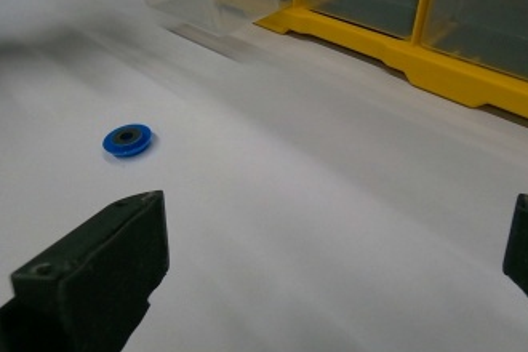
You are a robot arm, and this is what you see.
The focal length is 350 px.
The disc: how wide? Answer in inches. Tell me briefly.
Roughly 1.2 inches.
